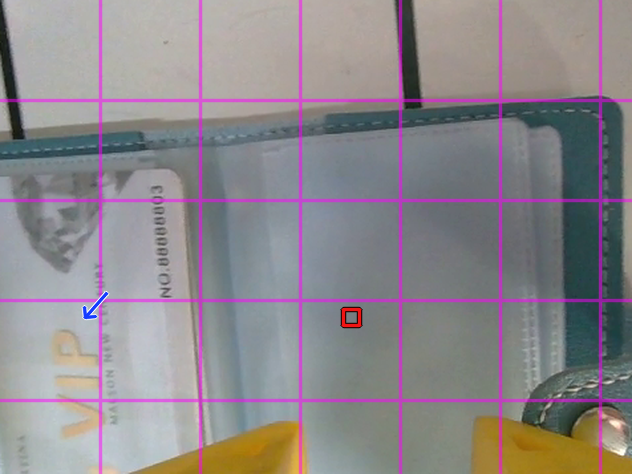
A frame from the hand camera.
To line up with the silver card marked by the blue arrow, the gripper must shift left.
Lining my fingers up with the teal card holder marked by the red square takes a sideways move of 0.7 cm to the left.
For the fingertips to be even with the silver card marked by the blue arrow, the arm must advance 3.2 cm.
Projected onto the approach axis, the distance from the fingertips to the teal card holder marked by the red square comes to 2.6 cm.
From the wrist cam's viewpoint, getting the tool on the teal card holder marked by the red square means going up.
